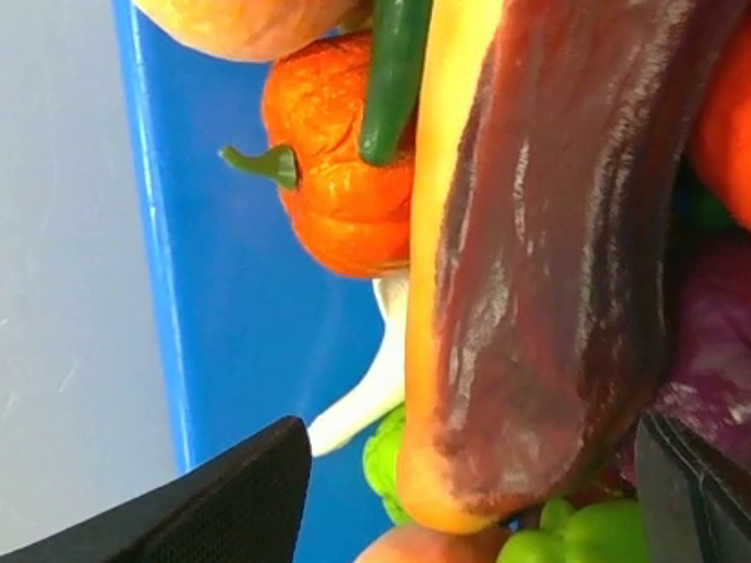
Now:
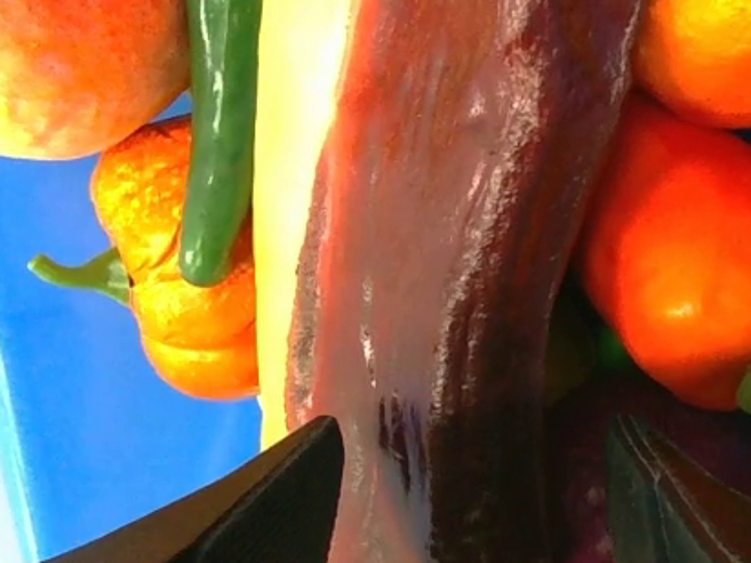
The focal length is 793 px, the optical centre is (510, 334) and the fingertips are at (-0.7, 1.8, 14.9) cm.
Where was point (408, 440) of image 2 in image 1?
[552, 272]
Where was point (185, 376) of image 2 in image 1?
[344, 247]
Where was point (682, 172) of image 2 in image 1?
out of view
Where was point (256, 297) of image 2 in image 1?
[414, 177]
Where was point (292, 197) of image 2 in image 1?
[459, 87]
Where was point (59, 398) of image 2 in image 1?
[212, 277]
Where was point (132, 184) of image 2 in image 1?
[310, 85]
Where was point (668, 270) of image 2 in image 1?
out of view
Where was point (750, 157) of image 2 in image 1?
out of view
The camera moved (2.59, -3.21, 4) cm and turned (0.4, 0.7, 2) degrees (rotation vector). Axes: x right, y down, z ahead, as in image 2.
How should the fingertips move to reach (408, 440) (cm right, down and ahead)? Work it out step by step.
Same point in image 1: (552, 272)
Lens distortion: small
With the camera's turn undone = (552, 272) rotated by (-0.4, -0.7, -2) degrees = (540, 276)
Shift in y = 276 - 440 = -164 px
Pixels from centre = 276 - 334 = -58 px
Depth = (focal length * move down - pixels from centre * move ahead) / shift = (793 * (-3.21) - (-58) * 4) / (-164) = (-2545.53 - (-232)) / (-164) = -2313.53 / (-164) = 14.1 cm
Right of the camera = (x - centre x) * depth / focal length = (408 - 510) * 14.1 / 793 = -1.8 cm
Down from the camera = (y - centre y) * depth / focal length = (440 - 334) * 14.1 / 793 = 1.9 cm
Offset = (right, down, depth) - fingertips = (-1.8, 1.9, 14.1) - (-0.7, 1.8, 14.9) = (-1.1, 0.1, -0.8) cm
Between the fingers? yes
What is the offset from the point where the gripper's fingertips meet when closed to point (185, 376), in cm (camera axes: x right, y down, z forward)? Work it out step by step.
Same point in image 1: (344, 247)
Lens distortion: small
With the camera's turn undone = (344, 247) rotated by (-0.4, -0.7, -2) degrees = (331, 258)
Shift in x = 331 - 185 = 146 px
Pixels from centre = 331 - 510 = -179 px
Depth = (focal length * move right - pixels from centre * move ahead) / shift = (793 * 2.59 - (-179) * 4) / 146 = (2053.87 - (-716)) / 146 = 2769.87 / 146 = 19.0 cm
Right of the camera = (x - centre x) * depth / focal length = (185 - 510) * 19.0 / 793 = -7.8 cm
Down from the camera = (y - centre y) * depth / focal length = (376 - 334) * 19.0 / 793 = 1.0 cm
Offset = (right, down, depth) - fingertips = (-7.8, 1.0, 19.0) - (-0.7, 1.8, 14.9) = (-7.1, -0.8, 4.1) cm
Between the fingers? no
